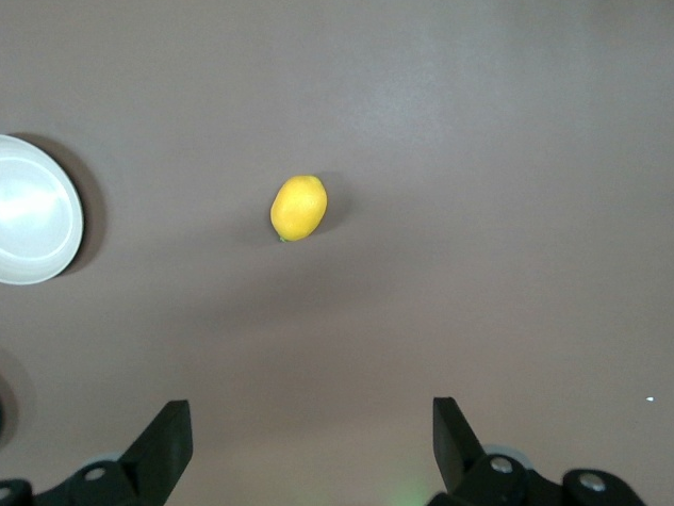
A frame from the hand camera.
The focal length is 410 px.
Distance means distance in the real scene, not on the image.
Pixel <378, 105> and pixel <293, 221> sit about 181 mm from each other.
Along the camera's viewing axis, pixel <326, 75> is 512 mm out.
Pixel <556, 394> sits 605 mm from the camera.
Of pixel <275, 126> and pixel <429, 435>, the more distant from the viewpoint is pixel <429, 435>.
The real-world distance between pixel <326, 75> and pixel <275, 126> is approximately 90 mm.
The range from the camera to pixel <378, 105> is 518 mm.
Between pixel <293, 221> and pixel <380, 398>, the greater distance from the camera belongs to pixel <380, 398>.
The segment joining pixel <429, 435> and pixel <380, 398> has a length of 99 mm.
